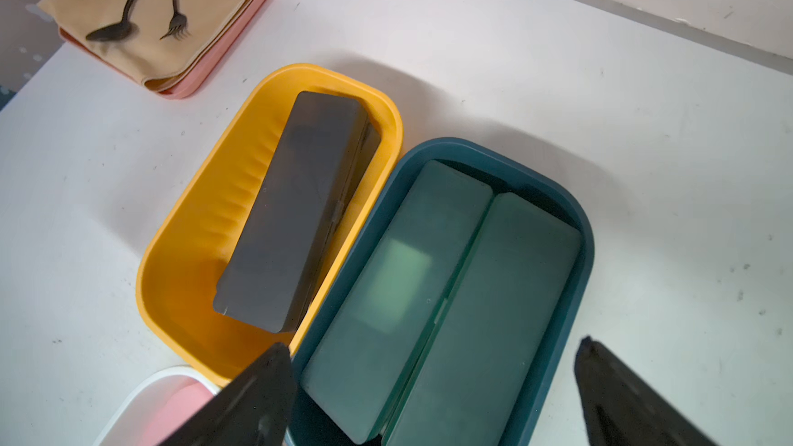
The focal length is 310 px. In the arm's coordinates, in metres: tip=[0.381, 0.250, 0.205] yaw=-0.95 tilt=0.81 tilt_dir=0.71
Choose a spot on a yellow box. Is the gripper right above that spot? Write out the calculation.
Yellow box: at (188, 252)
Going straight down, the gripper lands at: (449, 326)
Gap right in the image ≈ -0.250 m
Gap up in the image ≈ 0.053 m
Image right, in the arm's axes = (cos(yaw), sin(yaw)) = (cos(-0.95), sin(-0.95)) = (0.582, -0.813)
Image up, in the arm's axes = (-sin(yaw), cos(yaw)) = (0.813, 0.582)
Move = gap right × image right + gap up × image up = -0.250 × (0.582, -0.813) + 0.053 × (0.813, 0.582) = (-0.102, 0.234) m
Target = tip + move = (0.381, 0.250) + (-0.102, 0.234) = (0.279, 0.484) m
Length of the move = √((-0.102)² + 0.234²) = 0.255 m
Lined up (within 0.02 m)? 0.255 ≥ 0.02, so no
